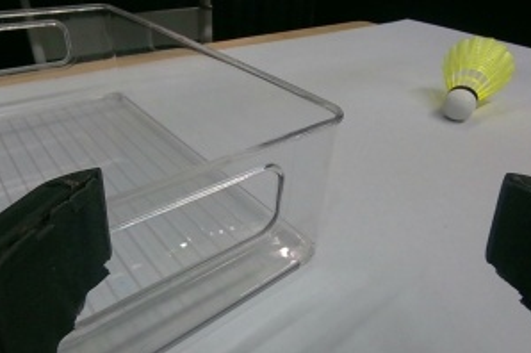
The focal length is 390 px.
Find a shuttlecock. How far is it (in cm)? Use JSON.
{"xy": [476, 75], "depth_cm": 34.4}
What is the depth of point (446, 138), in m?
0.314
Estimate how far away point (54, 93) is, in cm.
34.1
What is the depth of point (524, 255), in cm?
7.9
